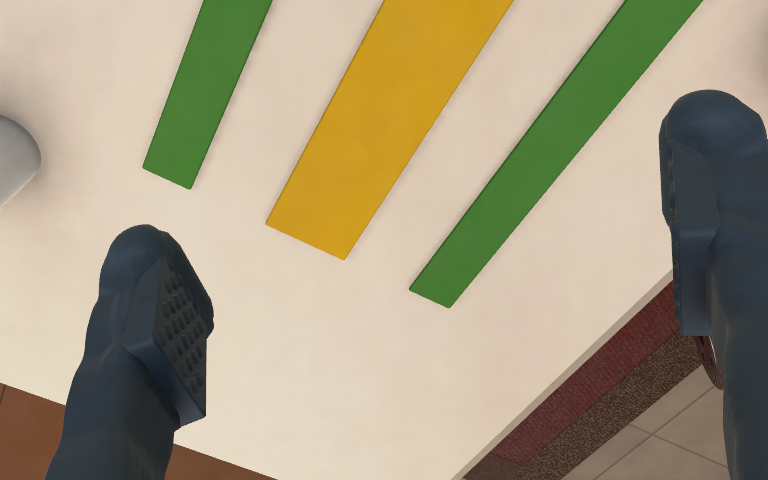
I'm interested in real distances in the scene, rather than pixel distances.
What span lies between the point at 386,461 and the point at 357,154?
28.3 cm

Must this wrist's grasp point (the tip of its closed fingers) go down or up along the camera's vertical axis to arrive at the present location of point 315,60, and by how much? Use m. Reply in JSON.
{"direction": "up", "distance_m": 0.088}

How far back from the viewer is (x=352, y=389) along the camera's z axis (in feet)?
1.528

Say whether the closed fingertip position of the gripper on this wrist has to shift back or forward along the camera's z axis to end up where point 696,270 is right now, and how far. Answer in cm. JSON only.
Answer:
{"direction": "back", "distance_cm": 4.2}

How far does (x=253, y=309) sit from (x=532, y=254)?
18.9cm

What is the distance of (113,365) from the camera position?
0.344ft

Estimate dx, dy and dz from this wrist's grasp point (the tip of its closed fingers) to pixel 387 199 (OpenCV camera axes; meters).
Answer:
(-0.004, -0.019, 0.235)

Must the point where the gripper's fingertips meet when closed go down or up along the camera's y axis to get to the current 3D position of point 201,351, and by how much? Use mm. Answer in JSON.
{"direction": "down", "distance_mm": 28}

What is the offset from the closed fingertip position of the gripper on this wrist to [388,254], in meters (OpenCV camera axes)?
(-0.003, 0.014, 0.258)

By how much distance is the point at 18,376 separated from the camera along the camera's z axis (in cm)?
47.1

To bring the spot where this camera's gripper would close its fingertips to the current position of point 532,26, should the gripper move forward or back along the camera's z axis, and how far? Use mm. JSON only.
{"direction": "forward", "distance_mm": 175}

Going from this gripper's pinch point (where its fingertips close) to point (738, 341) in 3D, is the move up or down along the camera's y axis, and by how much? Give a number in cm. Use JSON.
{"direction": "down", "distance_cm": 1.7}

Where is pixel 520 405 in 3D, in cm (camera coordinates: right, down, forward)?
(10.3, 12.4, 46.9)

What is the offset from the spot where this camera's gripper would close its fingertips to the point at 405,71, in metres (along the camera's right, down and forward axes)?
(0.005, -0.082, 0.187)

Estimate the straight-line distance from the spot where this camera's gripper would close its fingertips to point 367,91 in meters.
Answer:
0.208

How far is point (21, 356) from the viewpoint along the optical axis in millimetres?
459

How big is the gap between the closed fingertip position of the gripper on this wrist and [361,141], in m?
0.217

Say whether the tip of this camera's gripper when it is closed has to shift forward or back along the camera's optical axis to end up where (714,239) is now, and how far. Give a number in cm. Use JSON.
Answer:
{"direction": "back", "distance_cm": 4.6}

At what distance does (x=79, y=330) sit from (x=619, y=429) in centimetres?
155.6

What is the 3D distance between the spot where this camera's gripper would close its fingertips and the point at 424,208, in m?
0.239
